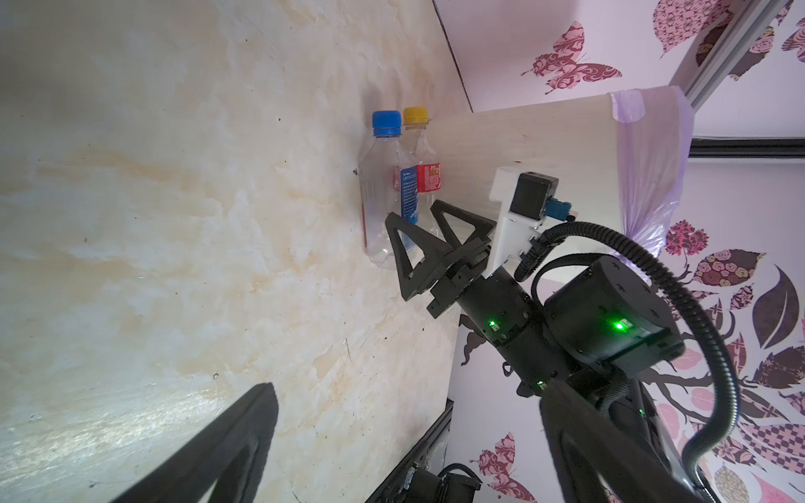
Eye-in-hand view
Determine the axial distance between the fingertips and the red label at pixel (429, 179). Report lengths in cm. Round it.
28 cm or so.
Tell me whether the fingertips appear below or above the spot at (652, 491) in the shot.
In the shot, the fingertips are above the spot at (652, 491).
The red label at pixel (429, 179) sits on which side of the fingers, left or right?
I'd say right.
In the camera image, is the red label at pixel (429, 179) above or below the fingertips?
In the camera image, the red label at pixel (429, 179) is above the fingertips.
